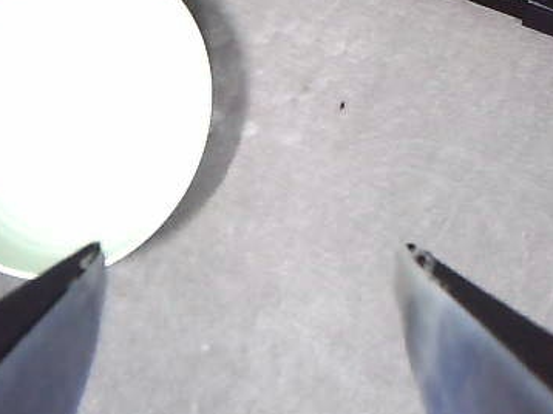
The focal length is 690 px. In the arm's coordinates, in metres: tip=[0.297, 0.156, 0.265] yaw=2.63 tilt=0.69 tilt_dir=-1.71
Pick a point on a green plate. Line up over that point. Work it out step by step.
Green plate: at (64, 105)
Where the gripper would land: (394, 296)
Error right in the picture ≈ -0.204 m
Error up in the picture ≈ 0.117 m
Picture right, in the arm's axes = (cos(yaw), sin(yaw)) = (cos(2.63), sin(2.63)) = (-0.872, 0.490)
Picture up, in the arm's axes = (-sin(yaw), cos(yaw)) = (-0.490, -0.872)
Move = error right × picture right + error up × picture up = -0.204 × (-0.872, 0.490) + 0.117 × (-0.490, -0.872) = (0.121, -0.202) m
Goal = tip + move = (0.297, 0.156) + (0.121, -0.202) = (0.418, -0.046) m
Distance to move = √(0.121² + (-0.202)²) = 0.235 m
Lined up before moving (within 0.02 m)? 0.235 ≥ 0.02, so no
